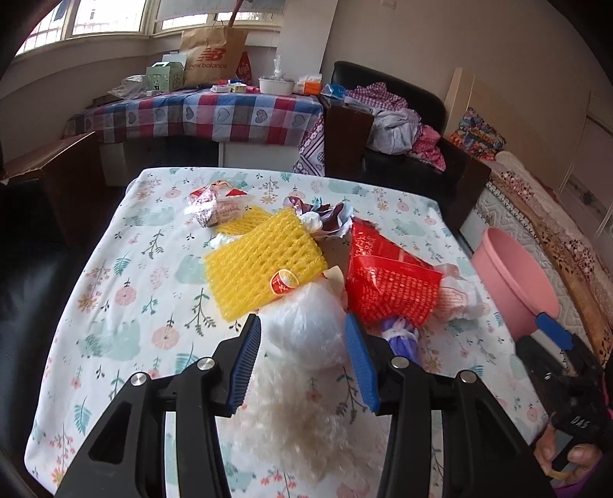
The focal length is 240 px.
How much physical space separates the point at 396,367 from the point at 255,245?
123 mm

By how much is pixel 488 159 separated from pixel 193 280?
1786 millimetres

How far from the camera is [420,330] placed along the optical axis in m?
0.21

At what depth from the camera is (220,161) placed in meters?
0.96

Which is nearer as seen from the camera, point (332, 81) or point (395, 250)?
point (395, 250)

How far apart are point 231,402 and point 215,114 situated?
983mm

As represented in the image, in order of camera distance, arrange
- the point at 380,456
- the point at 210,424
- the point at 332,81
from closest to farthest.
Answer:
1. the point at 210,424
2. the point at 380,456
3. the point at 332,81

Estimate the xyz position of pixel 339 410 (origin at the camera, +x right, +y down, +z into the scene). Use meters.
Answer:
(0.025, 0.110, 0.146)

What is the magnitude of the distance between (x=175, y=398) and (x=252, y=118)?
961 mm

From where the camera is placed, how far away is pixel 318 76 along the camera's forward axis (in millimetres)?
1028

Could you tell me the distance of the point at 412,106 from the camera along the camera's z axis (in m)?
1.14

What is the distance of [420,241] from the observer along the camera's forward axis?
0.32 meters

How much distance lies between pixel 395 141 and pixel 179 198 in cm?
98.7

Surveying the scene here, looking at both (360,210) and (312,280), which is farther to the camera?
(360,210)

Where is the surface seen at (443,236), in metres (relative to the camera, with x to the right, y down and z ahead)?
(0.230, -0.039, 0.341)

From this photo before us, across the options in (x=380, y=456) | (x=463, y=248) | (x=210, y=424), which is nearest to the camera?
(x=210, y=424)

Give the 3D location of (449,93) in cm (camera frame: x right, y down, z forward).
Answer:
(104.4, -120.6, 114.1)

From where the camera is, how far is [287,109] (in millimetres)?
781

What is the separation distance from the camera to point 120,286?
174 millimetres

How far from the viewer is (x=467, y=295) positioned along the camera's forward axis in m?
0.20

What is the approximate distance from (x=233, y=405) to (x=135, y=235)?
248 millimetres

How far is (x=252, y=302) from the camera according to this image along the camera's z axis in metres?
0.15

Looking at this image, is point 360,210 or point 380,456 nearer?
point 380,456
